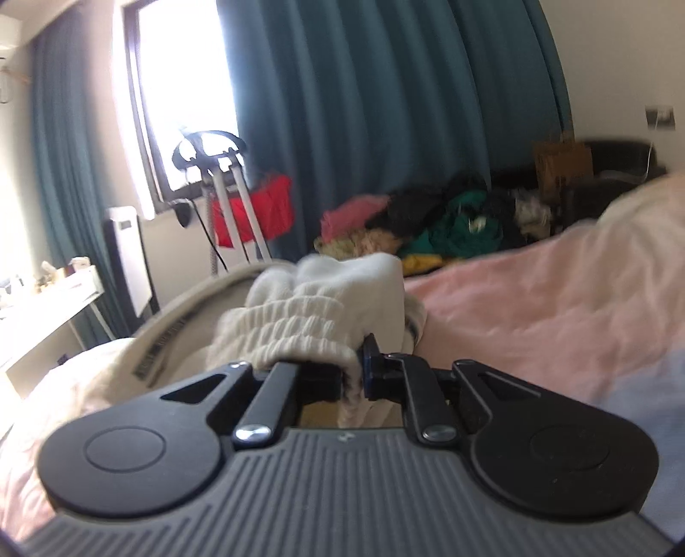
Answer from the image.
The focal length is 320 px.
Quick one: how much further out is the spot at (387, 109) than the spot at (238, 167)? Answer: about 27 centimetres
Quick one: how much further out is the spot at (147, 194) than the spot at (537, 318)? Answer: about 121 centimetres
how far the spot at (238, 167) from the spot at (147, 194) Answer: about 88 centimetres
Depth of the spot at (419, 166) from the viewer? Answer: about 139 centimetres
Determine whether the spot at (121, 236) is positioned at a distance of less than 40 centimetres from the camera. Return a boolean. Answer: false
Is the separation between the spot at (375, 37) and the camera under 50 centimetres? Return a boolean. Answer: false
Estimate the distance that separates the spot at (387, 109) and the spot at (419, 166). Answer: about 31 centimetres
